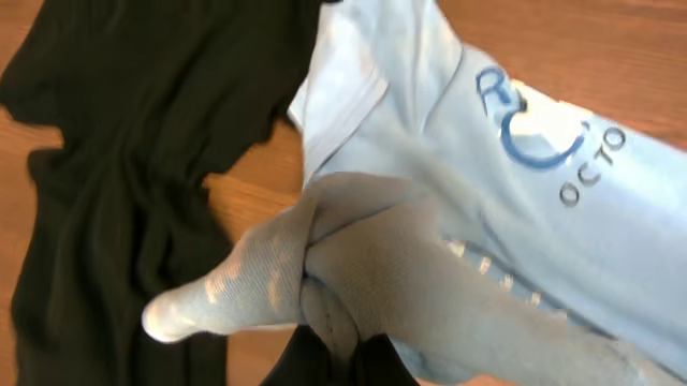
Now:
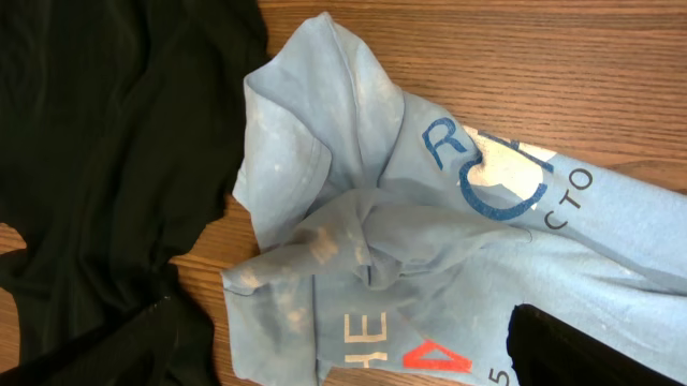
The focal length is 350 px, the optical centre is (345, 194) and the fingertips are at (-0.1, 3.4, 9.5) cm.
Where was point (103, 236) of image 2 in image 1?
[150, 137]
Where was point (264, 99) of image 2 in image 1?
[339, 15]
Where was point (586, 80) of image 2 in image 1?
[623, 57]
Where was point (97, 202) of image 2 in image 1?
[155, 101]
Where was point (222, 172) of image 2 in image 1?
[278, 94]
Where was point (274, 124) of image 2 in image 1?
[343, 41]
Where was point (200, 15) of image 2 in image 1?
out of view
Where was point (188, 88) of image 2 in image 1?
[263, 14]
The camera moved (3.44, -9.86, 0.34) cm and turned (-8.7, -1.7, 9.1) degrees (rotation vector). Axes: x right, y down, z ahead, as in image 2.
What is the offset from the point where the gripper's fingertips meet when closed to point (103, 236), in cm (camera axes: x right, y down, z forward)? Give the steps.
In image 1: (150, 137)
Lens distortion: small
With the camera's turn undone = (150, 137) rotated by (8.7, 1.7, -9.1) degrees = (147, 114)
Disparity in y = 114 − 236 = -122 px
Pixels from centre = 114 − 194 = -80 px
Depth = (focal length × move down − pixels from centre × move ahead) ÷ disparity = (350 × (-9.86) − (-80) × 0.34) ÷ (-122) = (-3451 − (-27.2)) ÷ (-122) = -3423.8 ÷ (-122) = 28.1 cm
Right of the camera ≈ -19.7 cm
Down from the camera ≈ 3.4 cm
Offset = (right, down, depth) − fingertips = (-19.7, 3.4, 28.1) − (-0.1, 3.4, 9.5) = (-19.6, 0.0, 18.6) cm
Between the fingers? no
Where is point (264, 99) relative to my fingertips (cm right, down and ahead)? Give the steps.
In image 1: (339, 15)
Lens distortion: small
With the camera's turn undone = (339, 15) rotated by (8.7, 1.7, -9.1) degrees = (314, -55)
Disparity in y = -55 − 99 = -154 px
Pixels from centre = -55 − 194 = -249 px
Depth = (focal length × move down − pixels from centre × move ahead) ÷ disparity = (350 × (-9.86) − (-249) × 0.34) ÷ (-154) = (-3451 − (-84.66)) ÷ (-154) = -3366.34 ÷ (-154) = 21.9 cm
Right of the camera = (x − centre x) × depth ÷ focal length = (264 − 345) × 21.9 ÷ 350 = -5.1 cm
Down from the camera = (y − centre y) × depth ÷ focal length = (99 − 194) × 21.9 ÷ 350 = -5.9 cm
Offset = (right, down, depth) − fingertips = (-5.1, -5.9, 21.9) − (-0.1, 3.4, 9.5) = (-5.0, -9.3, 12.4) cm
Between the fingers? no
